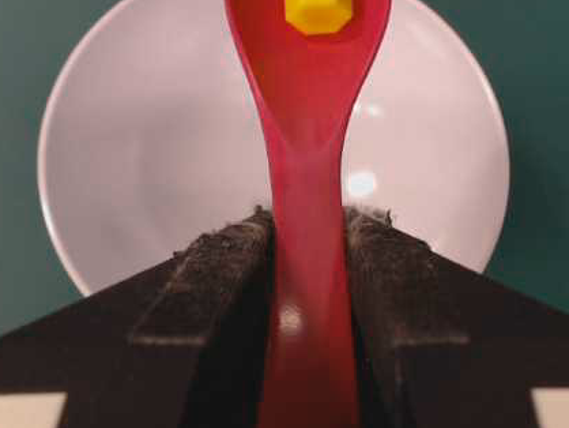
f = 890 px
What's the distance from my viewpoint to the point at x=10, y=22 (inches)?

14.6 in

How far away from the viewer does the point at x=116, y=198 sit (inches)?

12.3 in

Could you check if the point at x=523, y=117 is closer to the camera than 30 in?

yes

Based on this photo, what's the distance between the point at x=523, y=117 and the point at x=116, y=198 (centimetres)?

17.4 cm

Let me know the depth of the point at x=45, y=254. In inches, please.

13.4 in

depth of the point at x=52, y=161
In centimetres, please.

28.7 cm

